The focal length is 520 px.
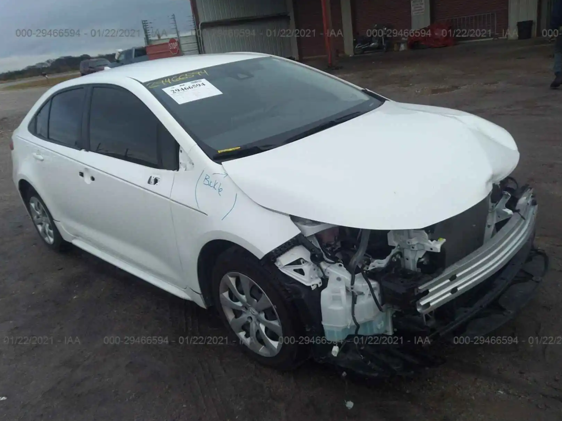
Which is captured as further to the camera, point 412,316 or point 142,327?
point 142,327

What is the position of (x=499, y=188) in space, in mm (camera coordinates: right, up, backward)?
(1372, 140, -3286)

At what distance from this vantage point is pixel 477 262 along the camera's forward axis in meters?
2.73

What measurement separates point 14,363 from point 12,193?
4887mm

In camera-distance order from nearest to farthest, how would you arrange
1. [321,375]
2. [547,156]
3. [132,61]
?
1. [321,375]
2. [547,156]
3. [132,61]

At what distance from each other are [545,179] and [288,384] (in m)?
3.81

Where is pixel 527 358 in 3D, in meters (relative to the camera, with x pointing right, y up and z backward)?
(1.40, -0.84, -2.96)

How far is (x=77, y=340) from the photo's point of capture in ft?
12.3

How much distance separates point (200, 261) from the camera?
313cm

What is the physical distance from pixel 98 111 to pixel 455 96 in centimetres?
771

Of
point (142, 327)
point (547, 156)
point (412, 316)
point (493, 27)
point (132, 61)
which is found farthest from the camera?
point (132, 61)

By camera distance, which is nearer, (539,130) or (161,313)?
(161,313)

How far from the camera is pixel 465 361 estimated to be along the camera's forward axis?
3.00 m

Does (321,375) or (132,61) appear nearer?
(321,375)

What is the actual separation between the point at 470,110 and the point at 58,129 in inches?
260

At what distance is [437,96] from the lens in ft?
33.2

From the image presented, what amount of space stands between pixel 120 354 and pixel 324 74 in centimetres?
272

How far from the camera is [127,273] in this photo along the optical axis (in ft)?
15.5

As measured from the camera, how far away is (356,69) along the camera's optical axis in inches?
654

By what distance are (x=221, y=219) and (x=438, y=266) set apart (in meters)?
1.17

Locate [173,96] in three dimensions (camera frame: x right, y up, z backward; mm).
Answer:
(-723, 770, -3482)

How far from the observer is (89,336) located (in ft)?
12.4

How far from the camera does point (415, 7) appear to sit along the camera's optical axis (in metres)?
18.6
